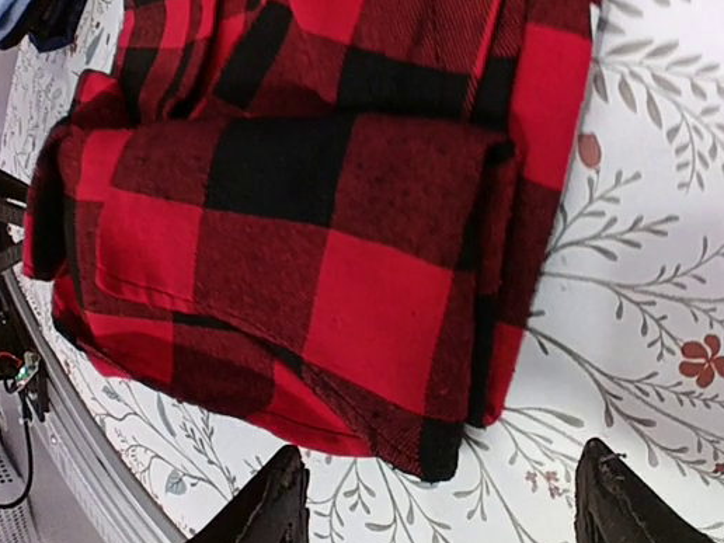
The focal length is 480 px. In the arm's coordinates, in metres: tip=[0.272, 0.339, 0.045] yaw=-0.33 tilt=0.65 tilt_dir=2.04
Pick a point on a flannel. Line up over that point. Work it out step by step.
Flannel: at (289, 216)
Spot straight below the gripper: (504, 407)
Offset right in the image ≈ -0.045 m
Offset up in the image ≈ 0.054 m
Image right, in the arm's axes = (cos(yaw), sin(yaw)) = (cos(-0.33), sin(-0.33)) = (0.946, -0.324)
Image up, in the arm's axes = (-sin(yaw), cos(yaw)) = (0.324, 0.946)
Move = offset right × image right + offset up × image up = -0.045 × (0.946, -0.324) + 0.054 × (0.324, 0.946) = (-0.025, 0.066) m
Goal = tip + move = (0.272, 0.339) + (-0.025, 0.066) = (0.247, 0.405) m
Distance to move = √((-0.025)² + 0.066²) = 0.071 m
Already lined up (within 0.02 m)? 0.071 ≥ 0.02, so no
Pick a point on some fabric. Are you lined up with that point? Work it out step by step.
Fabric: at (54, 31)
Spot straight below the gripper: (504, 407)
Offset right in the image ≈ -0.340 m
Offset up in the image ≈ 0.207 m
Image right, in the arm's axes = (cos(yaw), sin(yaw)) = (cos(-0.33), sin(-0.33)) = (0.946, -0.324)
Image up, in the arm's axes = (-sin(yaw), cos(yaw)) = (0.324, 0.946)
Move = offset right × image right + offset up × image up = -0.340 × (0.946, -0.324) + 0.207 × (0.324, 0.946) = (-0.255, 0.306) m
Goal = tip + move = (0.272, 0.339) + (-0.255, 0.306) = (0.017, 0.645) m
Distance to move = √((-0.255)² + 0.306²) = 0.398 m
Lined up (within 0.02 m)? 0.398 ≥ 0.02, so no
